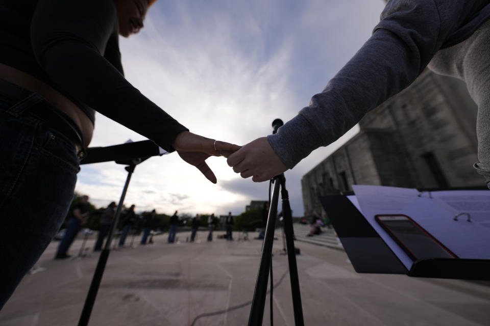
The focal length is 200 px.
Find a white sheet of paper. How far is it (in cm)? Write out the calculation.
Position in the image: (385, 206)
Edge pixels: (374, 186), (409, 268)
Span in the image = √((409 − 374)² + (268 − 186)²) = 89 px
Physical span ≈ 22.0 cm
Depth = focal length × physical span ÷ span in the image = 200 × 22.0 ÷ 89 = 49.4 cm
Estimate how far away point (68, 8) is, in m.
0.361
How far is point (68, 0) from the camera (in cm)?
36.2
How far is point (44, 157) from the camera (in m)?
0.351
